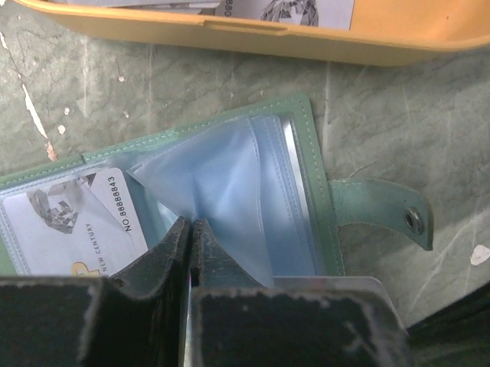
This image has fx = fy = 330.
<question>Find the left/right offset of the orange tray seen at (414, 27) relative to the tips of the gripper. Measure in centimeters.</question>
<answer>Looks like 8.8 centimeters right.</answer>
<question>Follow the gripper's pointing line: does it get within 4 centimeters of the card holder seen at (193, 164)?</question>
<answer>yep</answer>
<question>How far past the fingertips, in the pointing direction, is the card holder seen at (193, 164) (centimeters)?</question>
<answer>Approx. 1.4 centimeters.</answer>
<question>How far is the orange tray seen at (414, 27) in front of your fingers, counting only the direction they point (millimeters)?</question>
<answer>The orange tray seen at (414, 27): 52 millimeters.</answer>
